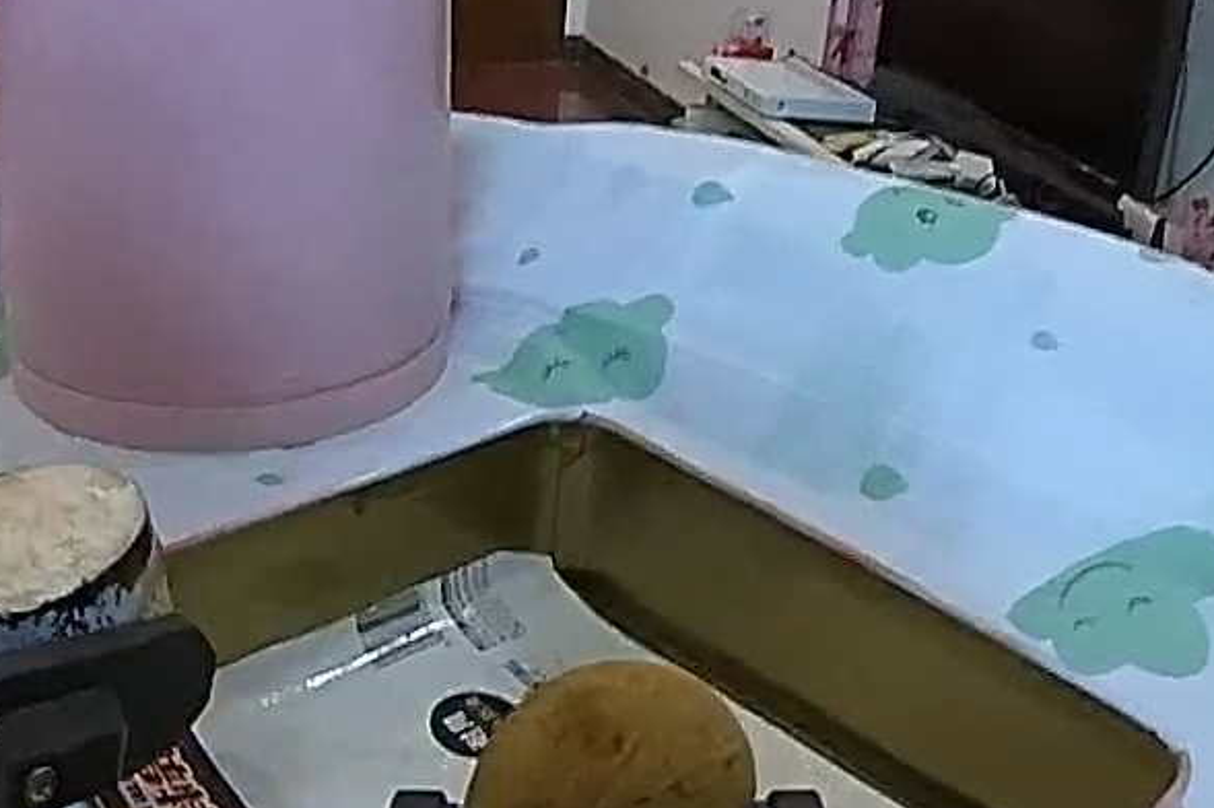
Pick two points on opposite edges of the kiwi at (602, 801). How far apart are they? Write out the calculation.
Actual size ≈ 2.6 cm
Edges: (466, 801), (751, 801)
Size in pixels = 751 - 466 = 285 px
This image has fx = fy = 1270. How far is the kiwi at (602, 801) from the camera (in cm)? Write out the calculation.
Depth = focal length × actual size / size in pixels = 1270 × 2.6 / 285 = 11.6 cm
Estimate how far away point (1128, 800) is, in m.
0.19
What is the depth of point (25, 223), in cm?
31.7
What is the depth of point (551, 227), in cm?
40.9
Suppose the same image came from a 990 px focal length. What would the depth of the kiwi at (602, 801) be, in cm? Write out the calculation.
Depth = focal length × actual size / size in pixels = 990 × 2.6 / 285 = 9.0 cm
